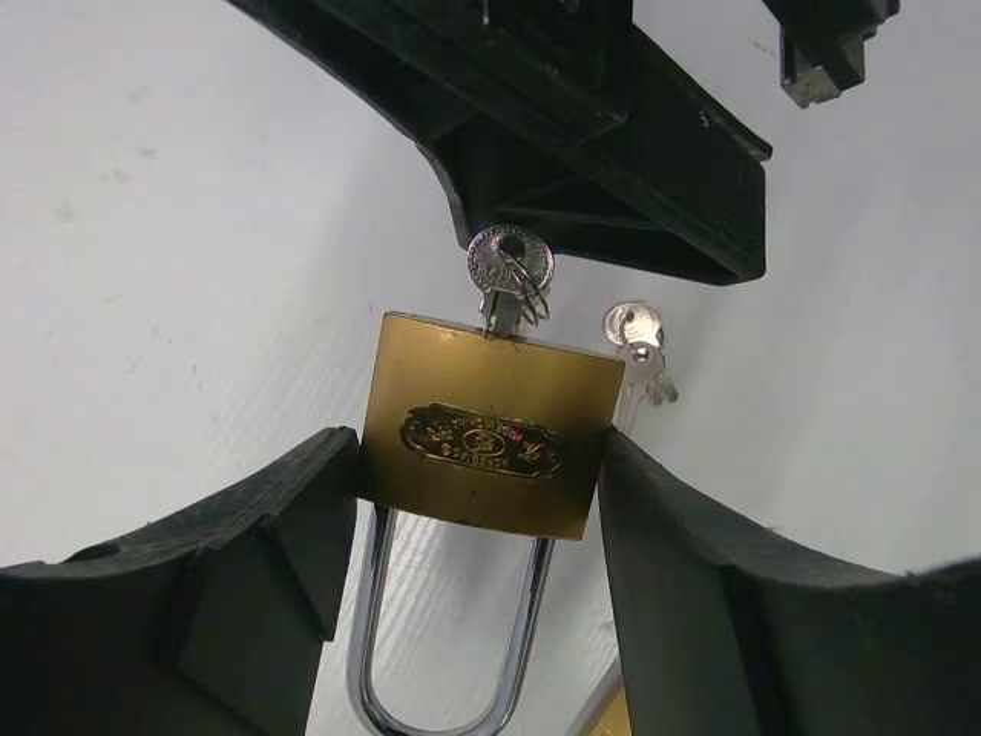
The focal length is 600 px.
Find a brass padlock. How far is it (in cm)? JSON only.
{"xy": [485, 428], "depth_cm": 13.7}
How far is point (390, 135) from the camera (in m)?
0.268
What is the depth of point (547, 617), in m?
0.233
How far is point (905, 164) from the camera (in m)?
0.250
